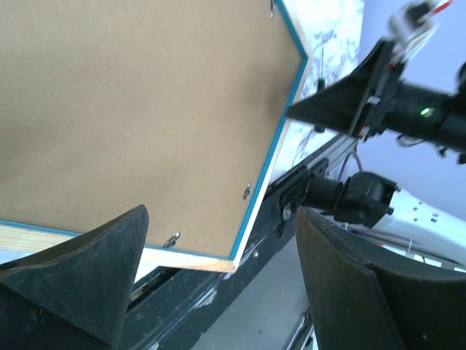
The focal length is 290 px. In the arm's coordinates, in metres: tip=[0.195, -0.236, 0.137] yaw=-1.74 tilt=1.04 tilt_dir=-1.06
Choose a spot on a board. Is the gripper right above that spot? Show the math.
Board: pixel (151, 103)
Where the gripper would land: (99, 174)
Gap right in the picture ≈ 0.051 m
Gap up in the picture ≈ 0.051 m
Picture right, in the arm's axes = (cos(yaw), sin(yaw)) = (cos(-1.74), sin(-1.74)) = (-0.168, -0.986)
Picture up, in the arm's axes = (-sin(yaw), cos(yaw)) = (0.986, -0.168)
Move = gap right * picture right + gap up * picture up = 0.051 * (-0.168, -0.986) + 0.051 * (0.986, -0.168) = (0.042, -0.059) m
Target = tip + move = (0.195, -0.236) + (0.042, -0.059) = (0.237, -0.295) m
Distance to move = sqrt(0.042^2 + (-0.059)^2) = 0.072 m
Lined up (within 0.02 m)? 0.072 >= 0.02, so no
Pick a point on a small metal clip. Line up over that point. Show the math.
Small metal clip: pixel (170, 243)
Where the gripper would land: (99, 174)
Gap right in the picture ≈ 0.063 m
Gap up in the picture ≈ -0.090 m
Picture right, in the arm's axes = (cos(yaw), sin(yaw)) = (cos(-1.74), sin(-1.74)) = (-0.168, -0.986)
Picture up, in the arm's axes = (-sin(yaw), cos(yaw)) = (0.986, -0.168)
Move = gap right * picture right + gap up * picture up = 0.063 * (-0.168, -0.986) + (-0.090) * (0.986, -0.168) = (-0.099, -0.047) m
Target = tip + move = (0.195, -0.236) + (-0.099, -0.047) = (0.096, -0.283) m
Distance to move = sqrt((-0.099)^2 + (-0.047)^2) = 0.110 m
Lined up already (within 0.02 m)? 0.110 >= 0.02, so no
